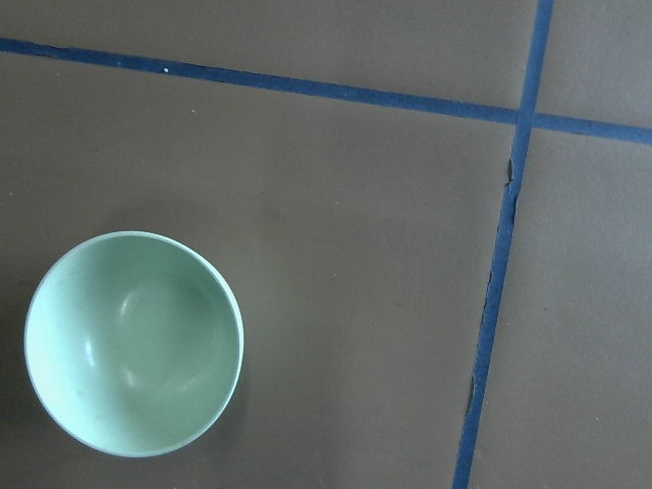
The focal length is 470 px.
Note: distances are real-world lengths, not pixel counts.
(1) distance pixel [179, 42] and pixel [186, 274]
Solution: ~16.4 cm
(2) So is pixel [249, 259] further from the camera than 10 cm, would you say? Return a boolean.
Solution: true
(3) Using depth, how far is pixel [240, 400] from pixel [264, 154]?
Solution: ~17.6 cm
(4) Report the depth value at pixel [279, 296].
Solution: ~33.3 cm
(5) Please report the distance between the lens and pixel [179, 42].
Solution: ~33.2 cm
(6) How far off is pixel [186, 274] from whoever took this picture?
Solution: ~31.6 cm
